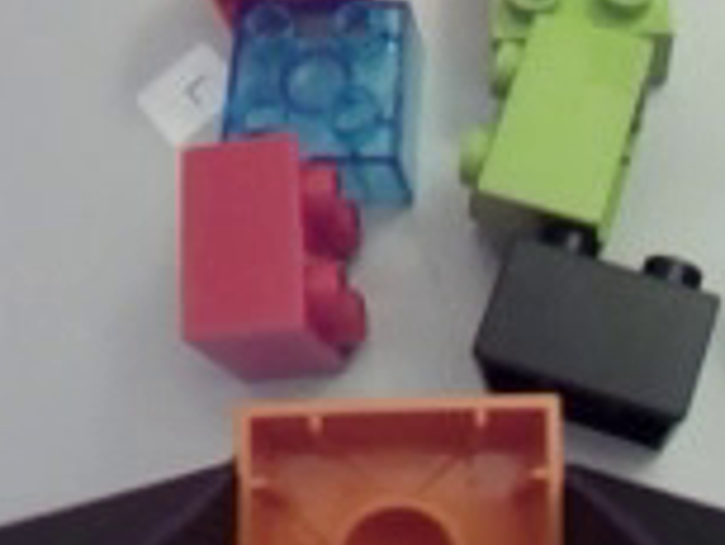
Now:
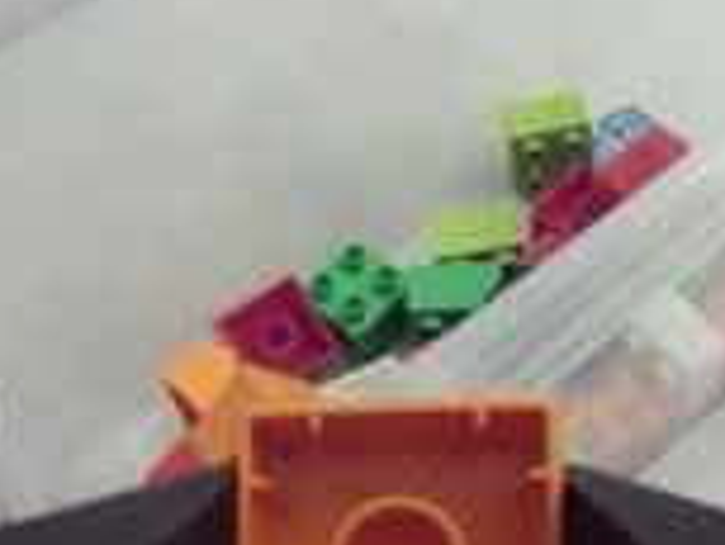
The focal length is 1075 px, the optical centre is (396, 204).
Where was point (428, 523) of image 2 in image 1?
moved
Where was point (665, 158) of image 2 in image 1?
out of view
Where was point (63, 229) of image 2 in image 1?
out of view
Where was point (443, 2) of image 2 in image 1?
out of view
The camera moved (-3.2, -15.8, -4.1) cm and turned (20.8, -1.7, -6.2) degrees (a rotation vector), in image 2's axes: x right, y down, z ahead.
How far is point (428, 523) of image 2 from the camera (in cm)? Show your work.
Match in image 1: it moved, so can't triangulate
Estimated depth ≈ 9.9 cm
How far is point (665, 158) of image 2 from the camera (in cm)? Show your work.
Match in image 1: out of view, so can't triangulate
Estimated depth ≈ 34.0 cm
